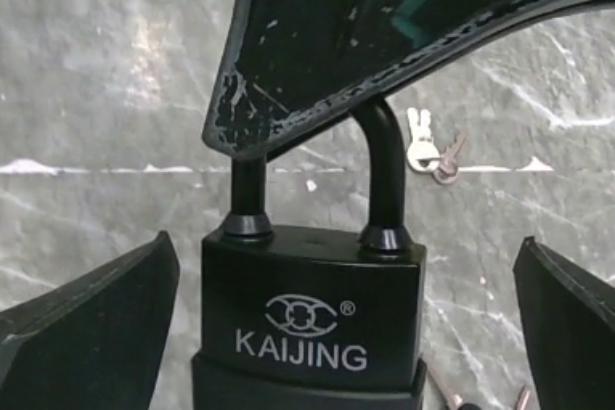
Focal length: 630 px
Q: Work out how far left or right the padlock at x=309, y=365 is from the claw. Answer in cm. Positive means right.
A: -0.7
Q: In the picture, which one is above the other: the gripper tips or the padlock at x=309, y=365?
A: the gripper tips
